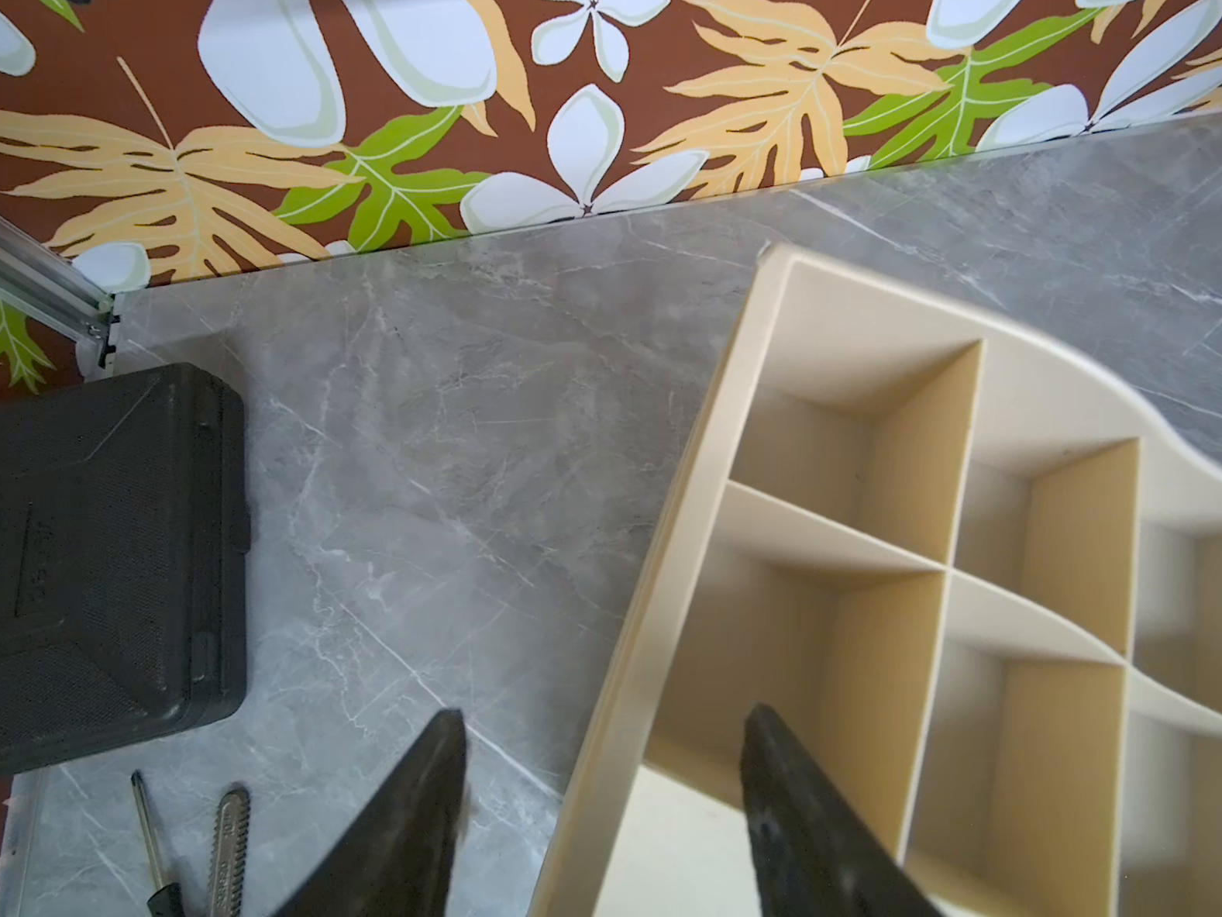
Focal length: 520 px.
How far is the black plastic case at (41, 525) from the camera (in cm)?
33.9
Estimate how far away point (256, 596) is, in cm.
38.3
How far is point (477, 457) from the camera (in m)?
0.412
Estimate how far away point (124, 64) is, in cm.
32.9
